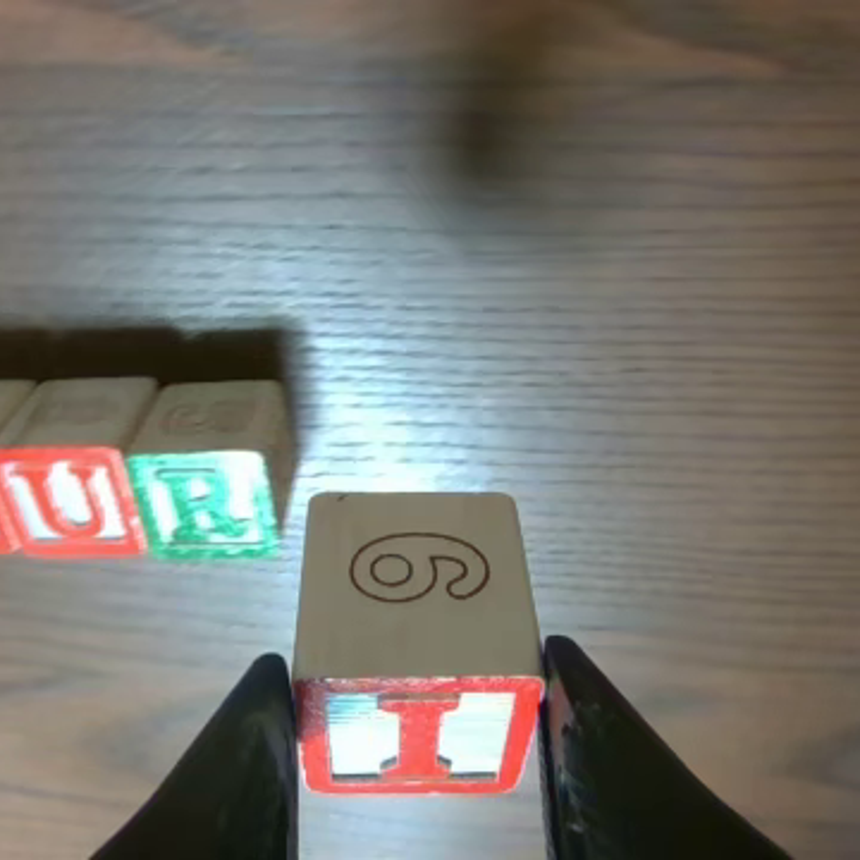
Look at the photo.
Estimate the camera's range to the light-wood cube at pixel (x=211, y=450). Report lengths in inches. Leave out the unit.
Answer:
6.4
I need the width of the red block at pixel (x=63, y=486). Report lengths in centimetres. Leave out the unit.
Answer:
2.8
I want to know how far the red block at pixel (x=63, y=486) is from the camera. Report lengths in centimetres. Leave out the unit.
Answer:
16.7
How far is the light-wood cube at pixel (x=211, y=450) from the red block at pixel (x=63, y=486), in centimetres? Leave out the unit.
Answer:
3.4
